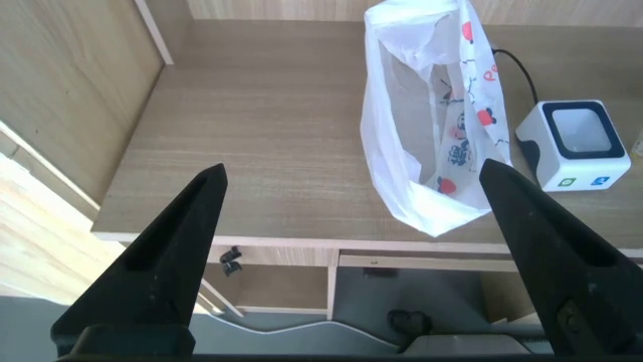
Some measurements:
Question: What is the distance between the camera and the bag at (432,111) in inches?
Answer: Roughly 20.3 inches

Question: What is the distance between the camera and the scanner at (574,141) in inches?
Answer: Roughly 16.5 inches

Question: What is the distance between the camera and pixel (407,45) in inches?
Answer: Roughly 21.0 inches

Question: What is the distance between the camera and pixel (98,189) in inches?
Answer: Roughly 17.5 inches

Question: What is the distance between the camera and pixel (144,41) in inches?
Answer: Roughly 20.4 inches

